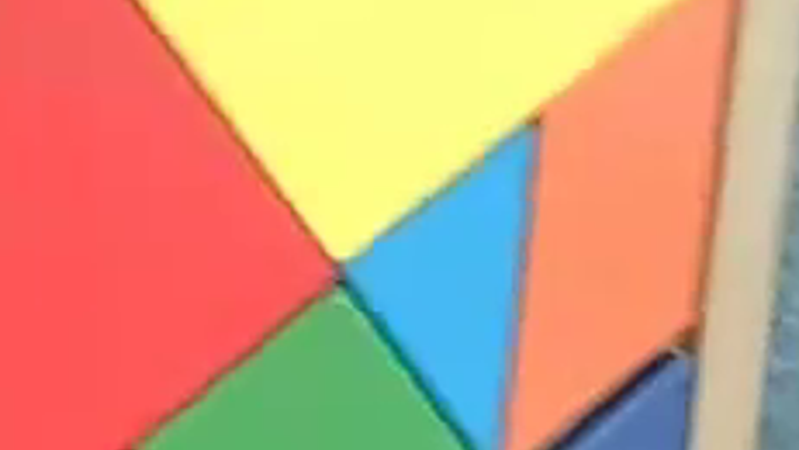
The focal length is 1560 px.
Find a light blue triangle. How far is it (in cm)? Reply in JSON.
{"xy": [437, 275], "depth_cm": 20.6}
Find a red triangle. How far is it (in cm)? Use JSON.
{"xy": [129, 250], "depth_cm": 19.7}
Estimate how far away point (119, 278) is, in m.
0.197
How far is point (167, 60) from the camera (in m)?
0.198
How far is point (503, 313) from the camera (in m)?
0.209
